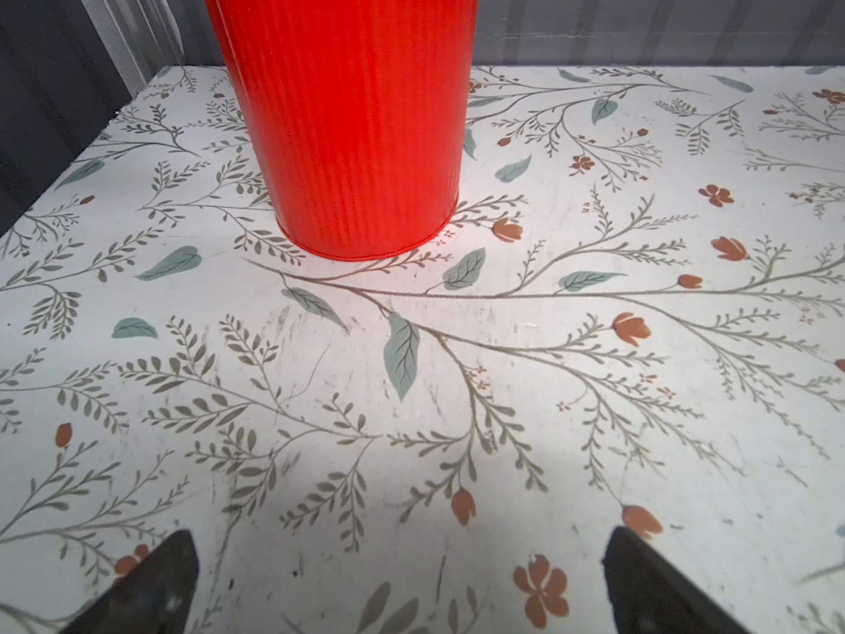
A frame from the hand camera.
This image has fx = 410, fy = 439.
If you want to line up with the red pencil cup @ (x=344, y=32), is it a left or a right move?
left
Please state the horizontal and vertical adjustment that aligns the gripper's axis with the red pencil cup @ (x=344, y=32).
left 1.6cm and up 10.5cm
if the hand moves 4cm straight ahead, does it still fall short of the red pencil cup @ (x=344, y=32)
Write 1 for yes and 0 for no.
1
